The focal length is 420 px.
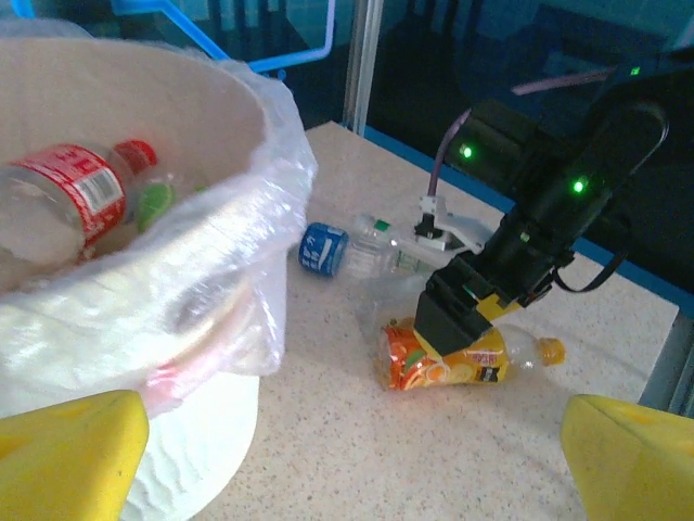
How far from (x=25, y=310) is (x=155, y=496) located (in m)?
0.209

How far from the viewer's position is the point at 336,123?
3.028 feet

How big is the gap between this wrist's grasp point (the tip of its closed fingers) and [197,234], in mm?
84

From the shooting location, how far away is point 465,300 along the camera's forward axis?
0.343 meters

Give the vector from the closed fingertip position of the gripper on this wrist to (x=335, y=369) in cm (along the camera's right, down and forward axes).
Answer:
(-1.4, 8.6, 37.1)

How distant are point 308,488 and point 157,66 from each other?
0.362 meters

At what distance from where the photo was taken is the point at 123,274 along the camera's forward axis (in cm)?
13.5

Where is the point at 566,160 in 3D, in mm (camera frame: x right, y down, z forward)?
(156, -71, 298)

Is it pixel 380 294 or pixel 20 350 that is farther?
pixel 380 294

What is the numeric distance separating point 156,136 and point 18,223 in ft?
0.427

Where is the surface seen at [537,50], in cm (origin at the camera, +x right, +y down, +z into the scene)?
(28.9, -31.8, 63.5)

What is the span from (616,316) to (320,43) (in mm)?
662

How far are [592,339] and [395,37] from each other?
2.044 feet

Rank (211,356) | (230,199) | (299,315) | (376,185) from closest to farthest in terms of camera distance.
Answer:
(230,199)
(211,356)
(299,315)
(376,185)

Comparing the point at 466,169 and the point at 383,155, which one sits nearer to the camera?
the point at 466,169

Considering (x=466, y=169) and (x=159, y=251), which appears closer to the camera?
(x=159, y=251)

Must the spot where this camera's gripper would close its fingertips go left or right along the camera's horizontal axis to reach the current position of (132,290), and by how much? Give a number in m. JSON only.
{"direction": "left", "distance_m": 0.069}

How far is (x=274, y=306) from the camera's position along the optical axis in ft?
0.675

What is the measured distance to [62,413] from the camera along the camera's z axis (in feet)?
0.256

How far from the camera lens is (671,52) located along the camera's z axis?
0.273 metres

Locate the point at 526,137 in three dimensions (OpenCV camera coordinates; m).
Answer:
(0.133, -0.091, 0.312)

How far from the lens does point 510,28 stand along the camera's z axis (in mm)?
648

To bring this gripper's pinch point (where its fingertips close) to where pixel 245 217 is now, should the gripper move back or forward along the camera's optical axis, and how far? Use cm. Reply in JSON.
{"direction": "forward", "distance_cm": 6.1}

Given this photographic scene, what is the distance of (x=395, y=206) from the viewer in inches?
27.69

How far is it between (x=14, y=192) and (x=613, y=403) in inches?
10.89

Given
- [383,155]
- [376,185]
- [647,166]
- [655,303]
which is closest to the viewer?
[647,166]

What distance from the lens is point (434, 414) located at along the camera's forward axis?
0.437 metres
